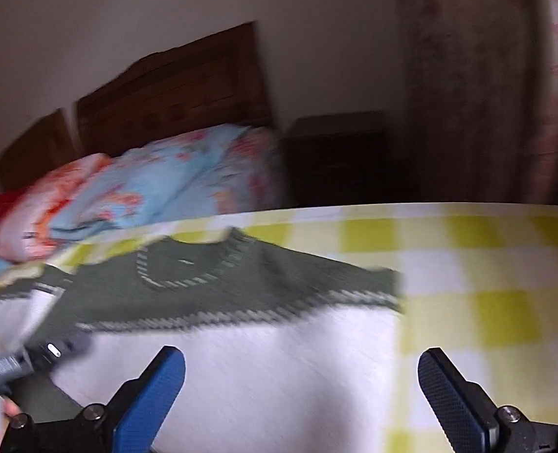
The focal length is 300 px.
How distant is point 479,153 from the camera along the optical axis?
1.777ft

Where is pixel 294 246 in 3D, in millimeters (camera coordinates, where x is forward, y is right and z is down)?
(324, 16, 22)

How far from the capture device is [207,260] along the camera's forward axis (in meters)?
0.309

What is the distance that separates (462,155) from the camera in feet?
2.206

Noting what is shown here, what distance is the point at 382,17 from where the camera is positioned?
1.179m

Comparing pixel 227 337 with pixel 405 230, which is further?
pixel 405 230

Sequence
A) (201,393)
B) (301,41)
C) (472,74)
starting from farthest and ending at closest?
(301,41) > (472,74) > (201,393)

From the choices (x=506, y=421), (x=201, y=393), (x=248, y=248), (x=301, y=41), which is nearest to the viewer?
(x=506, y=421)

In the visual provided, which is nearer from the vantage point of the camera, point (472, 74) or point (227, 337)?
point (227, 337)

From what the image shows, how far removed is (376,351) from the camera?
0.578 ft

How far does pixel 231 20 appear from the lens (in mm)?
1361

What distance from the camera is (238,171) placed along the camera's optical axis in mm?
1156

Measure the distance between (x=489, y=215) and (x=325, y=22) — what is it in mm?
1427

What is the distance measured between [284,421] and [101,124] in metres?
2.231

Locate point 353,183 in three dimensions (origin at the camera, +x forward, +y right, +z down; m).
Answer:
(1.379, 0.344, -0.206)

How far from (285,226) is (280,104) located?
141.9 cm

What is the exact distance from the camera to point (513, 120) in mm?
346

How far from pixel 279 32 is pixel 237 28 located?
223 mm

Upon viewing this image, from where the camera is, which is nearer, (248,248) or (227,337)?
(227,337)

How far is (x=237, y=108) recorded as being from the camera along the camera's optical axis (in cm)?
155.1

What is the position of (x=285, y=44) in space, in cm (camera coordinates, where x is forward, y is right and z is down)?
(139.3, 1.7, -97.0)

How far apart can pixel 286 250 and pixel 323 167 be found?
1147 mm

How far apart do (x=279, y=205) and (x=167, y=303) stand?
1.194 metres
